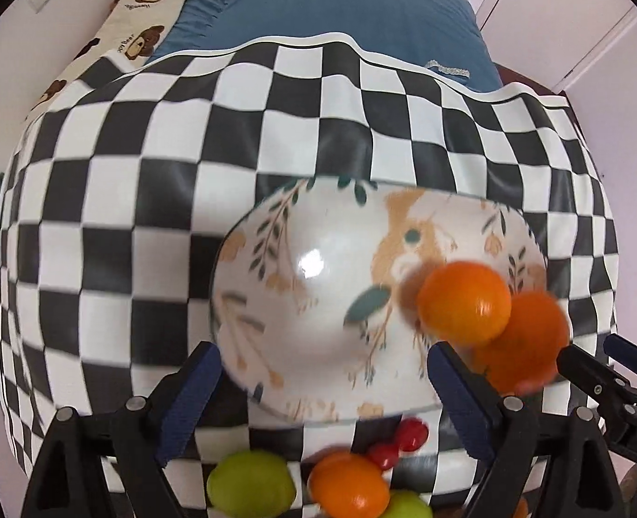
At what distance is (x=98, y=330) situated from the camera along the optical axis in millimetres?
135

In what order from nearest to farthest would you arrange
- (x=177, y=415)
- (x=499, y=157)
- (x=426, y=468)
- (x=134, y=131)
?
(x=177, y=415), (x=134, y=131), (x=426, y=468), (x=499, y=157)

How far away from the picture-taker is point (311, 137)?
17.5 centimetres

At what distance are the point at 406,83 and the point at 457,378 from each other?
0.229 meters

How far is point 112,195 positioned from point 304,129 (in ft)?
0.428

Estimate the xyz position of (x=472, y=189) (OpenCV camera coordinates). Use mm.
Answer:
(126, -57, 205)

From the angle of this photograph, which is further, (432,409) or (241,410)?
(432,409)

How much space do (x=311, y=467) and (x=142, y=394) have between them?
5.13 inches

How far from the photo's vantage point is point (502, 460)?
0.143 ft

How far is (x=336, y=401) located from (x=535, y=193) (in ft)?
0.792

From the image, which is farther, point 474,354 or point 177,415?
point 474,354

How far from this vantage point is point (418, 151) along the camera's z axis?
0.199 meters

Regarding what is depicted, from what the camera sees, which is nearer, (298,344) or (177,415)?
(177,415)

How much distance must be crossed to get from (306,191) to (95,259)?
141 millimetres

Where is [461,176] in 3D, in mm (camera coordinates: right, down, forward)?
(116, -68, 206)

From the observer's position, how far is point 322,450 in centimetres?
17.3

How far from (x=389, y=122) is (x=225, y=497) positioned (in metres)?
0.285

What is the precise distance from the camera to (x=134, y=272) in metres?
0.150

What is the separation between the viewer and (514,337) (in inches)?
6.13

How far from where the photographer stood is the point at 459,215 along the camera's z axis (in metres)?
0.192

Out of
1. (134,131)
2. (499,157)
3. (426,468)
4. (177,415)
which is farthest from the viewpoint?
(499,157)

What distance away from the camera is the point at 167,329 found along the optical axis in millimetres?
155

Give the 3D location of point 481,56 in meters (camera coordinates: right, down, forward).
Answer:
(0.550, -0.700, 0.669)
